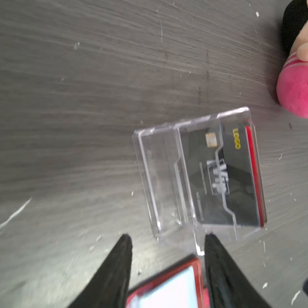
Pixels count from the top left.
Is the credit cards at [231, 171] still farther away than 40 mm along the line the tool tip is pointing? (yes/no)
Yes

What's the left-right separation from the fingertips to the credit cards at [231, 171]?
Taken left-right from the claw, the credit cards at [231, 171] is located 6 cm to the right.

